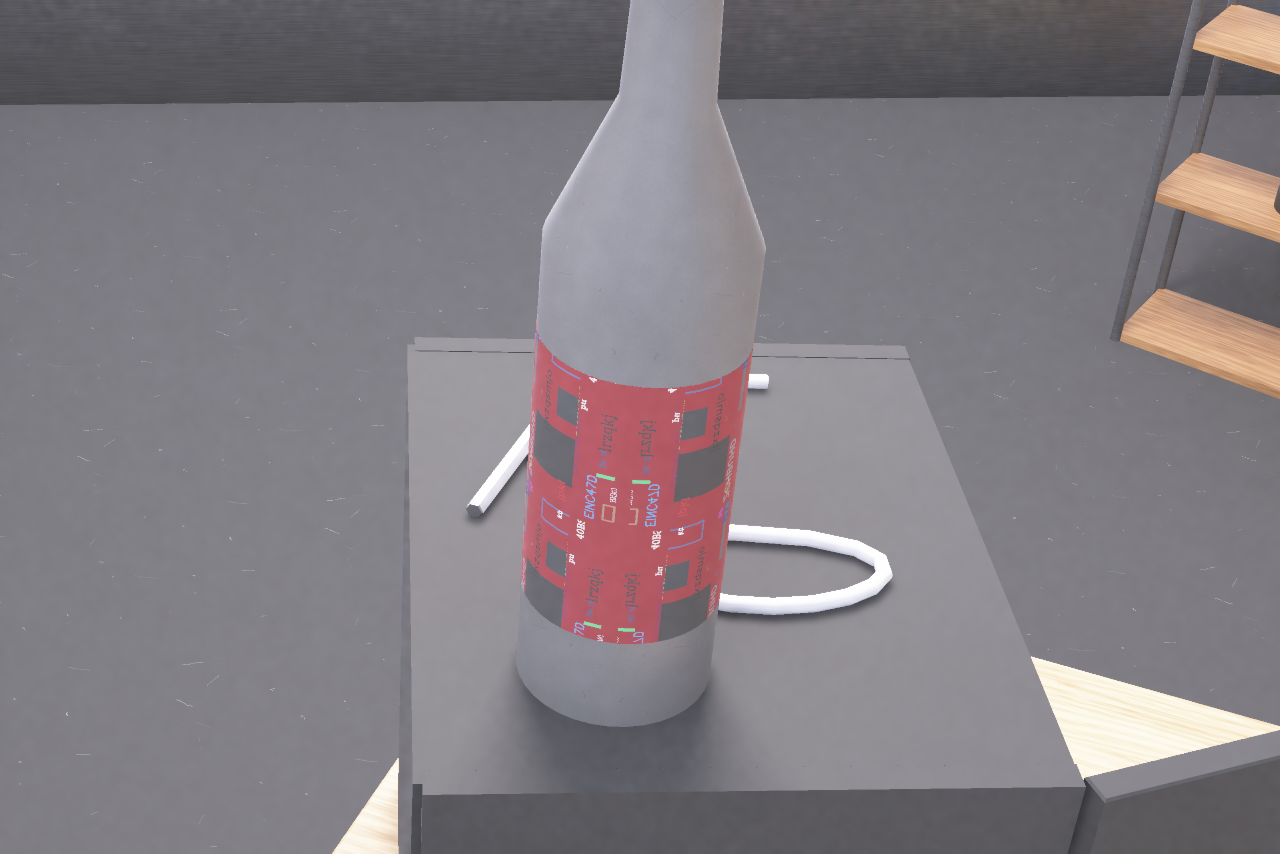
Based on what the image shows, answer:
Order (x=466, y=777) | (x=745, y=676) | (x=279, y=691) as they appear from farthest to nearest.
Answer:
1. (x=279, y=691)
2. (x=745, y=676)
3. (x=466, y=777)

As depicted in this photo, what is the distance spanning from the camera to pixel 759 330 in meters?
2.801

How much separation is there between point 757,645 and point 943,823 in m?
0.103

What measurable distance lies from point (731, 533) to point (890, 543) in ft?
0.231

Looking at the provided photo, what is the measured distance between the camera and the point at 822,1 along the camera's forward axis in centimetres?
339.5

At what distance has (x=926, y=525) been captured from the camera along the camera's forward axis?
0.870 meters

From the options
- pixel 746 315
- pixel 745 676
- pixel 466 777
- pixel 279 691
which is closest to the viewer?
pixel 746 315

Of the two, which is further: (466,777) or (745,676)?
(745,676)

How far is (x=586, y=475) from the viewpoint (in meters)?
0.686

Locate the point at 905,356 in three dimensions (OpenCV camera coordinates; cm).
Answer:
(13.2, -3.5, 98.9)

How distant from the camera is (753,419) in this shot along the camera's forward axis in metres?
0.930

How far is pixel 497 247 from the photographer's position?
9.651 ft

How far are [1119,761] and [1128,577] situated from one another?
123.6 cm

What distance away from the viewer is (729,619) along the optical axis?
803 millimetres

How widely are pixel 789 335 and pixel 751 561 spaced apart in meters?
1.974

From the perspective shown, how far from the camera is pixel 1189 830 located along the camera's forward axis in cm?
76.4

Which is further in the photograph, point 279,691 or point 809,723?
point 279,691

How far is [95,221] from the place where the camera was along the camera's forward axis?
2.907 meters

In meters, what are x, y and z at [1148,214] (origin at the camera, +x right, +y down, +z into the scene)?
(0.702, -0.293, 2.747)

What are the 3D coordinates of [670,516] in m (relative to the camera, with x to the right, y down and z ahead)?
(0.011, 0.031, 0.694)

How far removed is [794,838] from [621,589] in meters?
0.117

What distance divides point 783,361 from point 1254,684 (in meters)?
1.434
